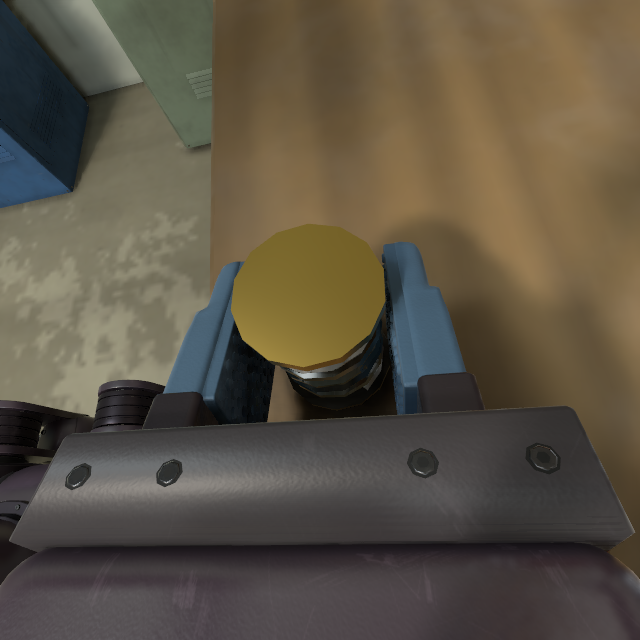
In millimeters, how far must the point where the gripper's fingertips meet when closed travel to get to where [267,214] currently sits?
73

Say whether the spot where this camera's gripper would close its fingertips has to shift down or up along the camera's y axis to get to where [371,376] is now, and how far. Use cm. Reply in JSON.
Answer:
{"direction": "down", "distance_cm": 2.8}

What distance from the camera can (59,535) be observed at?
0.061 metres

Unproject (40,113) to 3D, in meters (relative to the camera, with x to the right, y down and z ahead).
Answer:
(-1.064, -0.786, 1.436)

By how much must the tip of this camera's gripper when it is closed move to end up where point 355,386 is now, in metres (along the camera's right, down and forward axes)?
(0.011, 0.031, -0.001)

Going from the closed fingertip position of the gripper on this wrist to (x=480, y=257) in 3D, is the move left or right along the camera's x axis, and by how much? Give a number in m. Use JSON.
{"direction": "right", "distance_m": 0.064}

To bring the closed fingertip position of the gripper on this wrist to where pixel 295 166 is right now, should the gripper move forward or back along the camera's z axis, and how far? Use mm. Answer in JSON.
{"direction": "forward", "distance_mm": 60}

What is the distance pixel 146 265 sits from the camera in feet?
4.393

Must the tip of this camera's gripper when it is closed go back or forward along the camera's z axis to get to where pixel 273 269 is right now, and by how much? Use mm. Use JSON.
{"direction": "back", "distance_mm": 32}

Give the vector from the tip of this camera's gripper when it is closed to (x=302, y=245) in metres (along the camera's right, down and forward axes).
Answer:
(-0.006, -0.011, -0.031)

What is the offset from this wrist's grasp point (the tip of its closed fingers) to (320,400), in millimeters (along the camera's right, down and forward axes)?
(-2, 39, 10)

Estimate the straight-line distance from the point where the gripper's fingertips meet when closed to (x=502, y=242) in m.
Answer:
0.081

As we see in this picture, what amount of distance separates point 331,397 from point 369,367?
0.084 ft

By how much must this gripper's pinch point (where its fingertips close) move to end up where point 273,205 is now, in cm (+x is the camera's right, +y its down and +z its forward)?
(-2.4, -4.8, 5.3)

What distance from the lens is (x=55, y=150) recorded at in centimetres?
148.6

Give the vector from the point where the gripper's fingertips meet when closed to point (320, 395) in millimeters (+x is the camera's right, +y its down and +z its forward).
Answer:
(-2, 35, 1)

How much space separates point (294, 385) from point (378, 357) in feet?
0.116

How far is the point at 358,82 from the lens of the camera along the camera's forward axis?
0.676ft

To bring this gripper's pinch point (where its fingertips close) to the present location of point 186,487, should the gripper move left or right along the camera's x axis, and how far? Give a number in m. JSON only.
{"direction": "left", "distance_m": 0.024}

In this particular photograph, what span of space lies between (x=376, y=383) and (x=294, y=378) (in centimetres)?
3.6
